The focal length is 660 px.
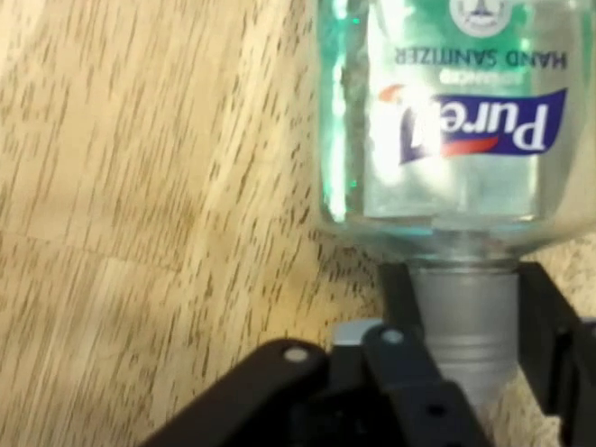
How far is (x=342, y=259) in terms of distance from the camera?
0.213 metres

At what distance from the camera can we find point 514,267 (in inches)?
5.91

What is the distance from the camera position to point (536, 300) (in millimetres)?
144

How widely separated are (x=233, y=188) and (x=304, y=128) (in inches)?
1.17

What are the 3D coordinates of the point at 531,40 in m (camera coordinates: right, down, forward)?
(0.050, -0.039, 0.137)

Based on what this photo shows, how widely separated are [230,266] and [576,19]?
0.122 metres

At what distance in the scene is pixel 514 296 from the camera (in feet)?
0.493

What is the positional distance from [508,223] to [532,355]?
32 mm

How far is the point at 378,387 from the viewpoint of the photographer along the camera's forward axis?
10.5 cm

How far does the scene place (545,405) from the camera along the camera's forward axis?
0.140m

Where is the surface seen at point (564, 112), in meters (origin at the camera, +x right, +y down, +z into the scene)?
(0.057, -0.024, 0.138)

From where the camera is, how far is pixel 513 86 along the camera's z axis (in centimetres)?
13.7

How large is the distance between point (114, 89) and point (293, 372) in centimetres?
12.6

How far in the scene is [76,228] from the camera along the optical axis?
205 millimetres

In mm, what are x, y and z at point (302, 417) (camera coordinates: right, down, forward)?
(1, 34, 116)

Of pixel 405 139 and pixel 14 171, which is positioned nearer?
pixel 405 139

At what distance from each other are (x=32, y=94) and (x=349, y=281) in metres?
0.112

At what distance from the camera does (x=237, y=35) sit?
8.22 inches

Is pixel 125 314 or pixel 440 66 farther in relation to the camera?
pixel 125 314

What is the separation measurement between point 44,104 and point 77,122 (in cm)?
1.1

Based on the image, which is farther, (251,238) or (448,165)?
(251,238)
